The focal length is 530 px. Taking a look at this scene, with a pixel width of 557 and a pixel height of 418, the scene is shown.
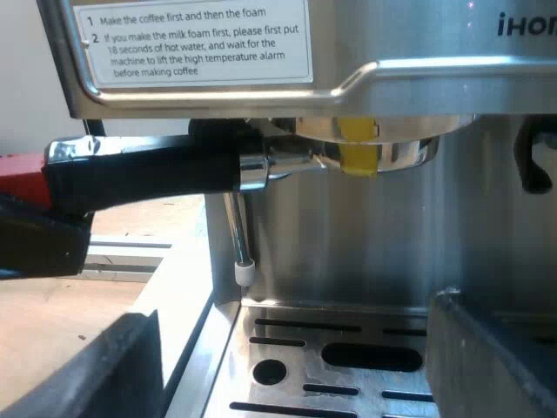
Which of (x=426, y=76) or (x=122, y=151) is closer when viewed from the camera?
(x=426, y=76)

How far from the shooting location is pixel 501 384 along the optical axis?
8.3cm

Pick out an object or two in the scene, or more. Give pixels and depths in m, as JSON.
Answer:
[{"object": "steam wand", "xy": [233, 230], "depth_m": 0.316}, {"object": "dark handle", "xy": [148, 174], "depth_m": 0.215}, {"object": "holder", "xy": [375, 155], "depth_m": 0.208}, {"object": "espresso machine", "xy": [418, 79], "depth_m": 0.153}, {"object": "slotted drip tray", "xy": [235, 347], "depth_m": 0.318}]

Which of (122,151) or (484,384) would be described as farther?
(122,151)

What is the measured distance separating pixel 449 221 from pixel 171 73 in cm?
19.0

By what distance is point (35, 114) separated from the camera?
1346mm

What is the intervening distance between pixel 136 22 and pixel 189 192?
0.278ft

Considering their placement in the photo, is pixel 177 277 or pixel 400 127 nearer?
pixel 400 127

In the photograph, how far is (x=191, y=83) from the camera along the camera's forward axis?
0.537 ft

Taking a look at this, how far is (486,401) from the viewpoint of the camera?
0.289ft

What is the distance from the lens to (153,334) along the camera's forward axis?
0.105 metres

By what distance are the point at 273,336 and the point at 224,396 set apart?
1.96 inches

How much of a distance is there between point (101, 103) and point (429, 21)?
0.339 feet

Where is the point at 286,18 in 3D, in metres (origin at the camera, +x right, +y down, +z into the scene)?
(0.000, -0.056, 0.150)

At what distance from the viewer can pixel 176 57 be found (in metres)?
0.160

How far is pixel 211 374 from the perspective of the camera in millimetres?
304

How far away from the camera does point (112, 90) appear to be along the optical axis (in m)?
0.169

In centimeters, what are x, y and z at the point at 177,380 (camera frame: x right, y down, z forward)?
(-6.3, 9.3, 30.9)
